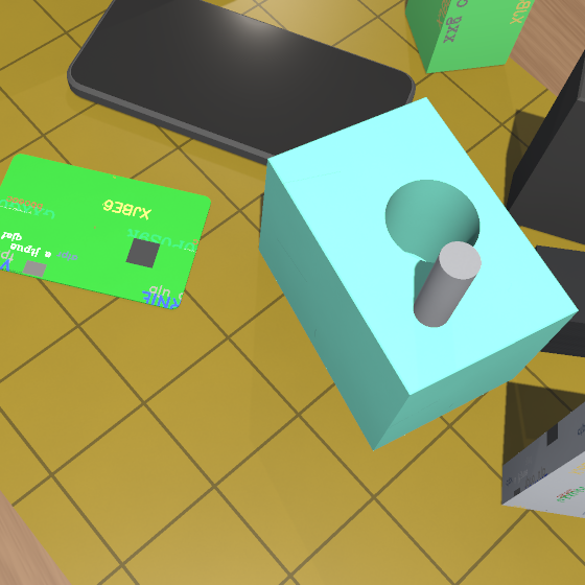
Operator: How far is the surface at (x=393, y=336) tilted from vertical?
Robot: 90 deg.
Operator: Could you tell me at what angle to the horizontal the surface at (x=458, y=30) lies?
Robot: 90 deg.
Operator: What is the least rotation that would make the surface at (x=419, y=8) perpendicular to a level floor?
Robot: 0 deg.
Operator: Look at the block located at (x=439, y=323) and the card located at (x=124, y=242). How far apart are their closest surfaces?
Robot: 2.4 cm.
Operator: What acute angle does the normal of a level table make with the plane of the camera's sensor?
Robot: 64 deg.
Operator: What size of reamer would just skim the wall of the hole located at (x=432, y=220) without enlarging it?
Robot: 3.2 cm.
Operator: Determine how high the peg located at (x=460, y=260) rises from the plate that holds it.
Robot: 3.4 cm.
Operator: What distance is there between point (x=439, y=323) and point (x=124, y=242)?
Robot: 14.2 cm.
